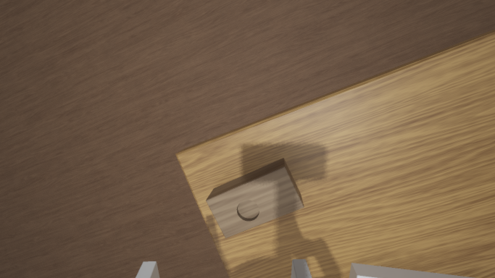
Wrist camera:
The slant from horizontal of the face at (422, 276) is 90°.
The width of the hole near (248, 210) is 17 millimetres.
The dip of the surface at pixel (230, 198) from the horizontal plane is 0°.
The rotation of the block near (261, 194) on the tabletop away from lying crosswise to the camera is 26°.
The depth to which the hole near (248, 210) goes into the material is 5 millimetres.
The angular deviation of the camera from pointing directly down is 11°.
